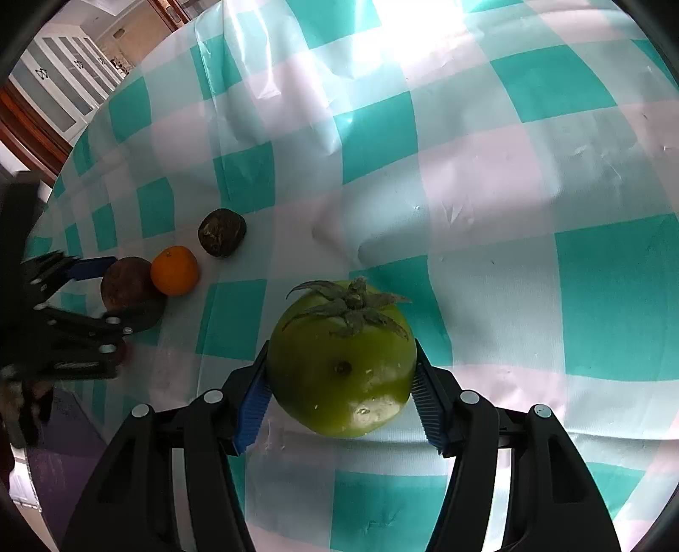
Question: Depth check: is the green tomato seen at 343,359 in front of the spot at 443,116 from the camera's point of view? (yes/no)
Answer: Yes

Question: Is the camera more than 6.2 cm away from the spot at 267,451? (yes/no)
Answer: Yes

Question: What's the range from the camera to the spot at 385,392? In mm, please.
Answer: 81

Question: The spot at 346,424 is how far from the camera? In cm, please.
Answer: 8.0

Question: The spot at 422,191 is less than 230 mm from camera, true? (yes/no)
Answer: Yes

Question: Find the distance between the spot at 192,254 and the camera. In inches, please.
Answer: 7.3

